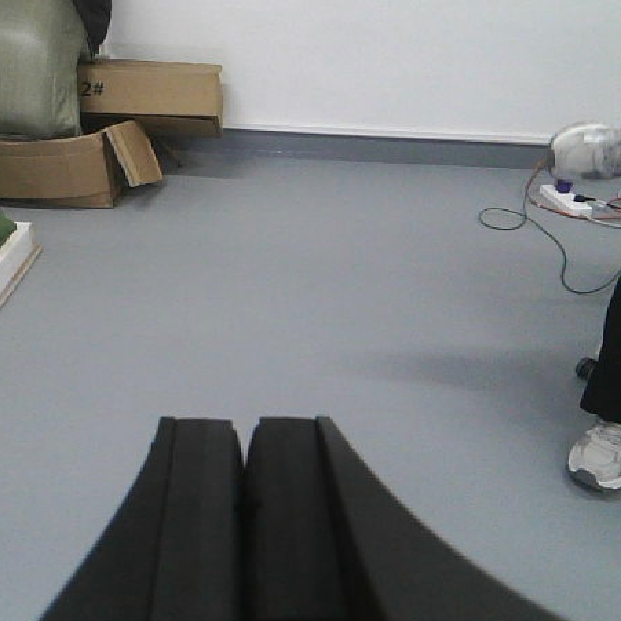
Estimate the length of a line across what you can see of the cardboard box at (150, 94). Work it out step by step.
Real size: about 26.2 cm
Edge pixels: (149, 133), (152, 60)
Size in pixels = sqrt((152 - 149)^2 + (133 - 60)^2) = 73 px
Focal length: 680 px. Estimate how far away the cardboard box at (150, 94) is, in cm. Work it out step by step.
Distance = focal length * real size / size in pixels = 680 * 26.2 / 73 = 244.1 cm
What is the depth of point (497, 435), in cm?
143.4
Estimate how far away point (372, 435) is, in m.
1.427
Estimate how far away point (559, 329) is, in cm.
177.2
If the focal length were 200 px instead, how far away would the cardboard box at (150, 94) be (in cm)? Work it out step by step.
Distance = focal length * real size / size in pixels = 200 * 26.2 / 73 = 71.8 cm
